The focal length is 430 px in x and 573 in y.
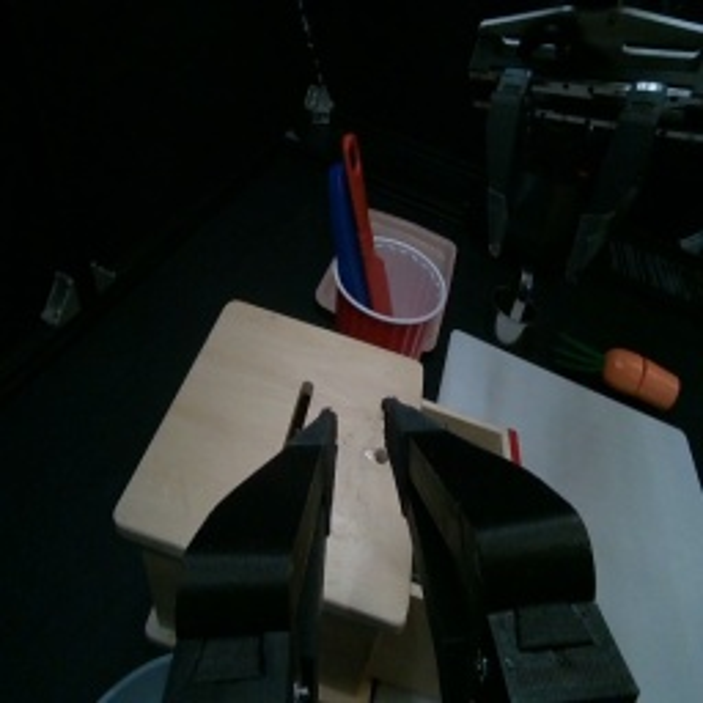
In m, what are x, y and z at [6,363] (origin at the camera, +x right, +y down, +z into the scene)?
(-0.305, 0.006, 0.376)

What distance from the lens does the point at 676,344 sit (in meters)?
0.590

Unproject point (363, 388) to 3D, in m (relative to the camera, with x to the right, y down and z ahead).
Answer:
(0.007, 0.017, 0.287)

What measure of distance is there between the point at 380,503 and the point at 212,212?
44.8 cm

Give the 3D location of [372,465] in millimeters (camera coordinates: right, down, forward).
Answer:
(11, 49, 253)

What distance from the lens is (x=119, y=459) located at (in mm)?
356

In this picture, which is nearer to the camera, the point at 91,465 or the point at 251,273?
the point at 91,465

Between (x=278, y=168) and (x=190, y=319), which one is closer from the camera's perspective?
(x=190, y=319)

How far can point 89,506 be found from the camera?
330mm

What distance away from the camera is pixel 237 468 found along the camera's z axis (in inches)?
9.34

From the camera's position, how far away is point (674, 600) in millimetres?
365

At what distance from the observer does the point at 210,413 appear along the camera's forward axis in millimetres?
255

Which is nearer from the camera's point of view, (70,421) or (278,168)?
(70,421)

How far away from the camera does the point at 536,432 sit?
1.474 feet

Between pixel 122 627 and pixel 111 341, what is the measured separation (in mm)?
220

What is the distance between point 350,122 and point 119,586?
29.57 inches

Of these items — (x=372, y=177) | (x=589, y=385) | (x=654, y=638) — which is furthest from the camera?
(x=372, y=177)

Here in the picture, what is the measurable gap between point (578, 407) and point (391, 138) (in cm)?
54.8

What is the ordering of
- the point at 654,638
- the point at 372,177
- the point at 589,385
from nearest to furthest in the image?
the point at 654,638
the point at 589,385
the point at 372,177

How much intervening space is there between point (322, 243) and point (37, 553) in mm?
399

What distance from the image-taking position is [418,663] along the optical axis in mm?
261

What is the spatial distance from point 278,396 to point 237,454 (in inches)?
1.62

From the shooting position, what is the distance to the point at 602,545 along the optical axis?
1.262 feet
